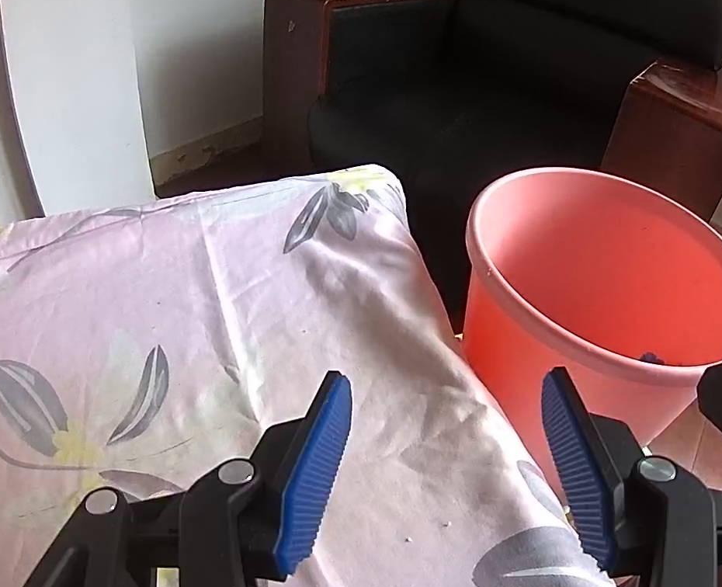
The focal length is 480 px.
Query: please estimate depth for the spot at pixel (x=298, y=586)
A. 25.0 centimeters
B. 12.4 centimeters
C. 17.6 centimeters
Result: C. 17.6 centimeters
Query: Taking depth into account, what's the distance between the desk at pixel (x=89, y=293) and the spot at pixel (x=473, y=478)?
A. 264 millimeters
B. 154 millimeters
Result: A. 264 millimeters
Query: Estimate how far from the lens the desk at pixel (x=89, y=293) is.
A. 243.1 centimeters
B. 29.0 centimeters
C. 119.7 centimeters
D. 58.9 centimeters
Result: B. 29.0 centimeters
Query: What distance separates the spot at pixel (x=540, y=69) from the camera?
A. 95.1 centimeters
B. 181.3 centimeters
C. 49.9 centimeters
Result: A. 95.1 centimeters
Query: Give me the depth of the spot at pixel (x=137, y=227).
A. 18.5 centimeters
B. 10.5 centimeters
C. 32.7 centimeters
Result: C. 32.7 centimeters
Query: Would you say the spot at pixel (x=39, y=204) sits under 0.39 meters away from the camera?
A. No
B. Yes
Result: A. No
